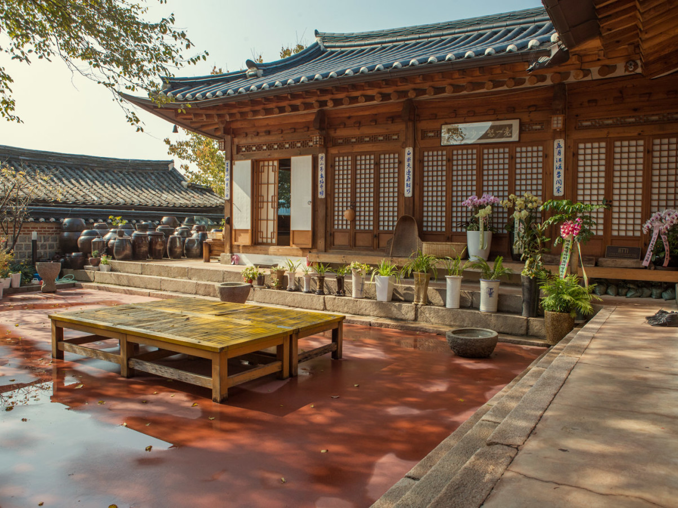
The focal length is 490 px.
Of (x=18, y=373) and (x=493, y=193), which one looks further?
(x=493, y=193)

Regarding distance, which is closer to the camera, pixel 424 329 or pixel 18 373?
pixel 18 373

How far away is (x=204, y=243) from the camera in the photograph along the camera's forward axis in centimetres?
1196

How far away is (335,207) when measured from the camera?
985cm

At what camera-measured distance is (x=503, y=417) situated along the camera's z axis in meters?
2.92

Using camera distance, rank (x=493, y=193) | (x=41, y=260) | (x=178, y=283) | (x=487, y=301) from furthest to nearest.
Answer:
(x=41, y=260) → (x=178, y=283) → (x=493, y=193) → (x=487, y=301)

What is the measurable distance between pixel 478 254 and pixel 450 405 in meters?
4.48

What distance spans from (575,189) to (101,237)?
10.7m

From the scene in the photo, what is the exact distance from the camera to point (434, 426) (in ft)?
11.0

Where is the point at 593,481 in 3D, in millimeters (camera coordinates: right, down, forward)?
(939, 839, 1797)

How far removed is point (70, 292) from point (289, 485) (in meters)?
9.49

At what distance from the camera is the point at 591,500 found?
1659 millimetres

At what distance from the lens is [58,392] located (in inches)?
159

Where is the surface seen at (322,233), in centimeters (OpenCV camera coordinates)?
(-33, -42, 987)

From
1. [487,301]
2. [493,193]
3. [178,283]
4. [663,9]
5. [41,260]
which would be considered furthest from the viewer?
[41,260]

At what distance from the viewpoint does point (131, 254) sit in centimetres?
1201

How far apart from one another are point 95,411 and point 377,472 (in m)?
2.20

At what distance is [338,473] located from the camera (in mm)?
2664

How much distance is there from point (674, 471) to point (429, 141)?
7.41 meters

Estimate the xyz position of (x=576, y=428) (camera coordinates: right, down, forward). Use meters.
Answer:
(1.12, 0.82, 2.30)

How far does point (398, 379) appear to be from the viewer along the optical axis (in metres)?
4.46

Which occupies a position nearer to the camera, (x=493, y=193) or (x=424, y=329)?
(x=424, y=329)

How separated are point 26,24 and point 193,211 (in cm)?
1104
